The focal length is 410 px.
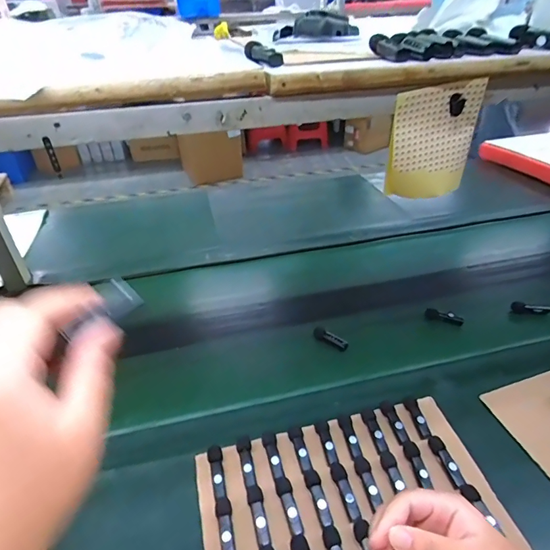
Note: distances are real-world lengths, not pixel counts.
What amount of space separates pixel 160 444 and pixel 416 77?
0.537 metres

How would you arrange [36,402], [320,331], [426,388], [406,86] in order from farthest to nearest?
[320,331] > [426,388] > [406,86] > [36,402]

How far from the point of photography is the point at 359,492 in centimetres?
49.6

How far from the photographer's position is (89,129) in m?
0.358

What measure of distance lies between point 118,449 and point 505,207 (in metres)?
1.214

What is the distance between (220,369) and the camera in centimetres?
77.5

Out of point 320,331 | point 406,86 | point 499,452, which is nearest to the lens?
point 406,86

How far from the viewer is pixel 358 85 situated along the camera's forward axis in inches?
15.52

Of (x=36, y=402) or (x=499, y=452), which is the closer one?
(x=36, y=402)

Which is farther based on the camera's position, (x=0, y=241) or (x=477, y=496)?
(x=0, y=241)

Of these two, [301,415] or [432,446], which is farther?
[301,415]

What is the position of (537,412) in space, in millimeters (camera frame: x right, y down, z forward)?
(370, 195, 582)

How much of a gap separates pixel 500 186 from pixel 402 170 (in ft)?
3.018

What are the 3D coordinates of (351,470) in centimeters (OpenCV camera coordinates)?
(9.6, 24.6, 51.7)

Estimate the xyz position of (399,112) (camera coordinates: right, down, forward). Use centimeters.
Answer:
(12.6, -16.4, 41.8)

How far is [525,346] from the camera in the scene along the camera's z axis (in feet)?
2.326

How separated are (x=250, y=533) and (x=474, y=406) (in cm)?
35.5

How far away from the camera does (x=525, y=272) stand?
940 millimetres

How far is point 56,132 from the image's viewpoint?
0.353 meters

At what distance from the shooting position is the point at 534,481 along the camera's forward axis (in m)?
0.507

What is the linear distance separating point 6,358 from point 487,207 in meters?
1.359

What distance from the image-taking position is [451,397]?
2.012ft

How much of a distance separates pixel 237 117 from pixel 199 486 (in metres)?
0.432
